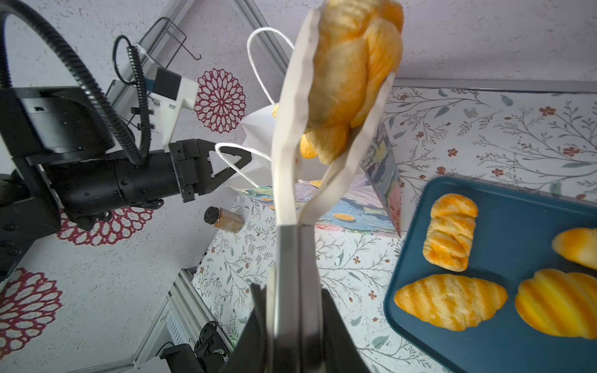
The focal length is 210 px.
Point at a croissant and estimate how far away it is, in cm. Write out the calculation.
Position in the image: (455, 211)
Edge pixels: (443, 267), (457, 194)
Size in the image = sqrt((457 - 443)^2 + (267 - 194)^2) = 74 px
True size ≈ 11.1 cm
Depth = focal length * true size / size in the image = 210 * 11.1 / 74 = 31.5 cm
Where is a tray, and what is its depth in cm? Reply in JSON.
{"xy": [521, 219], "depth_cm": 31.8}
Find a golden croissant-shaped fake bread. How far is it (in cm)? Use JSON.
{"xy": [452, 302], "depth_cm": 28.9}
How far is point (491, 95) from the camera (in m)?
0.407
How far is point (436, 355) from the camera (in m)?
0.312
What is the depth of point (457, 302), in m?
0.288
